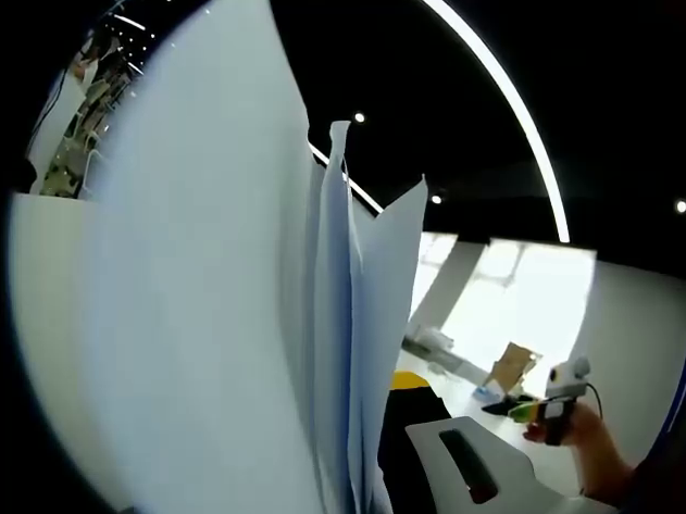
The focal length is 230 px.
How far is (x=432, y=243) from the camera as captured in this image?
406.0cm

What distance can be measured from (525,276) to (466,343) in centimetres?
115.0

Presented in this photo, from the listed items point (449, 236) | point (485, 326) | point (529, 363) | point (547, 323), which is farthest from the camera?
point (449, 236)

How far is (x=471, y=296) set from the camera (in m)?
2.749

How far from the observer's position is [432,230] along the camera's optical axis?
4305 millimetres

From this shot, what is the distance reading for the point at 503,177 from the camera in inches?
80.71

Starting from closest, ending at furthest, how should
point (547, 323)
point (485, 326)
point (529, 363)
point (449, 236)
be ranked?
point (529, 363), point (547, 323), point (485, 326), point (449, 236)

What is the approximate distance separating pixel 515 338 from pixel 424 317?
1.435 m

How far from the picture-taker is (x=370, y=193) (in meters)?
4.347

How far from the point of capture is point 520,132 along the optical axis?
4.746ft

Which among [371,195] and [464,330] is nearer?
[464,330]

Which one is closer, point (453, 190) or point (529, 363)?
point (529, 363)

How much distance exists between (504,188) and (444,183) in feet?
2.936

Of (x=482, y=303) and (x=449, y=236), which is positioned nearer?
(x=482, y=303)

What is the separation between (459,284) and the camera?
9.961 ft

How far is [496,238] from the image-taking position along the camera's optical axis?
2.943 metres

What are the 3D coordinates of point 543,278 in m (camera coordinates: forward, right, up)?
(1.977, 2.395, -0.261)

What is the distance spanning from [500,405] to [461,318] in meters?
2.734

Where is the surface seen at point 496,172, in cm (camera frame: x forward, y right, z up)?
(207.2, 173.4, 98.7)

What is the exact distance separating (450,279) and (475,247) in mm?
674

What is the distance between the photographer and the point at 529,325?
182.6cm

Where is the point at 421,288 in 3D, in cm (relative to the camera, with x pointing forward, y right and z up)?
(357.8, 127.4, -51.7)

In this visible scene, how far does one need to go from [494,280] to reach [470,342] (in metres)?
0.912
